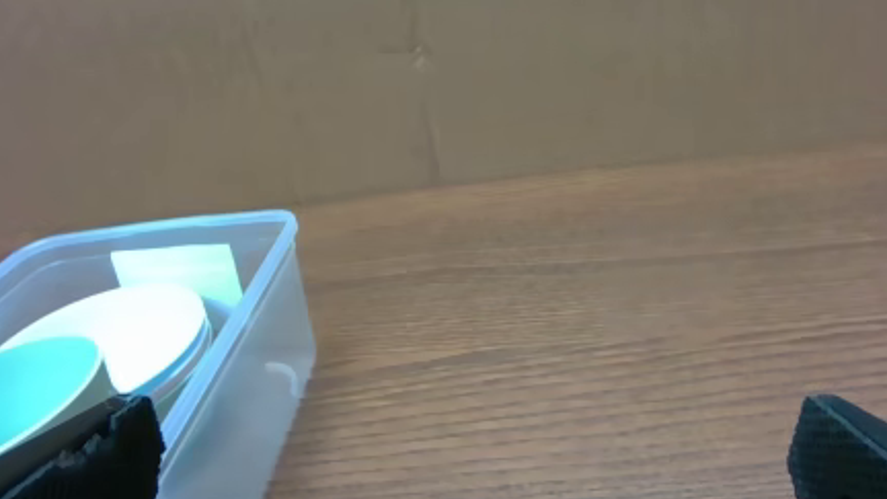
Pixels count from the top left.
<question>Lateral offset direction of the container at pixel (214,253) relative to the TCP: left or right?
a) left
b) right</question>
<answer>a</answer>
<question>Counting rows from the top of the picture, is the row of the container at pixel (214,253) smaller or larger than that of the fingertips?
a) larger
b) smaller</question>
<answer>b</answer>
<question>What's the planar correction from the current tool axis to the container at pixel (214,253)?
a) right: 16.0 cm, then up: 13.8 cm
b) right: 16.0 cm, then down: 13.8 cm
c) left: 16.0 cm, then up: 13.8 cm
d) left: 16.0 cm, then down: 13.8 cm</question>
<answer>d</answer>
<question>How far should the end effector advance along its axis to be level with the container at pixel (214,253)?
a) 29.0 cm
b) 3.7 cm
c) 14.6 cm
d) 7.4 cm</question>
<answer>a</answer>
